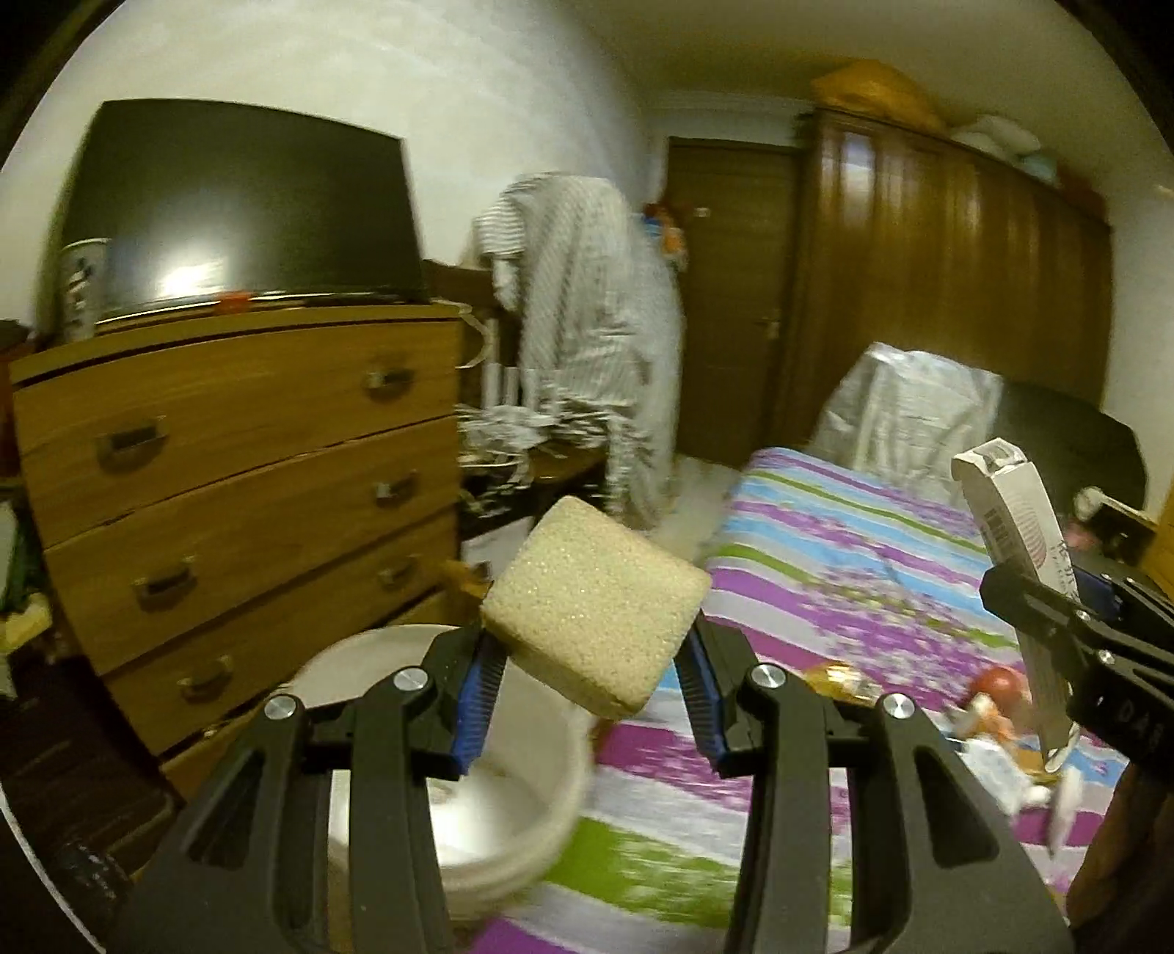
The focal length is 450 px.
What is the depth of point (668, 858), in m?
0.21
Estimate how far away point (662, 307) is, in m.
1.83
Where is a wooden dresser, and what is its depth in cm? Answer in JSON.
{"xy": [243, 478], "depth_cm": 44.7}
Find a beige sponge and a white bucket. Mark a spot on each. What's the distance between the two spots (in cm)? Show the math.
Beige sponge: at (594, 609), depth ≈ 9.1 cm
White bucket: at (513, 807), depth ≈ 34.6 cm
Offset in the image plane ≈ 29.0 cm
Depth offset = 34.6 - 9.1 = 25.5 cm
Distance = √(offset in the image plane² + depth offset²) = √(29.0² + 25.5²) = 38.6 cm
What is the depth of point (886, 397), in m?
1.35
